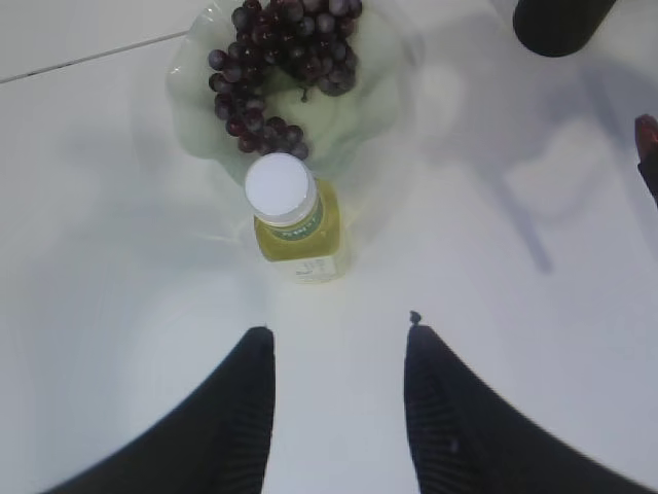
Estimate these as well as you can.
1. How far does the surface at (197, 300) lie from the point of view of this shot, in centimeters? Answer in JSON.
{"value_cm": 48.4}
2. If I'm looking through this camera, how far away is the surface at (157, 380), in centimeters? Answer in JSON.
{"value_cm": 47.0}
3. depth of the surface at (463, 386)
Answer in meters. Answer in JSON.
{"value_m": 0.090}
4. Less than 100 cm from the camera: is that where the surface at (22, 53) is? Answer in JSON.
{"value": true}
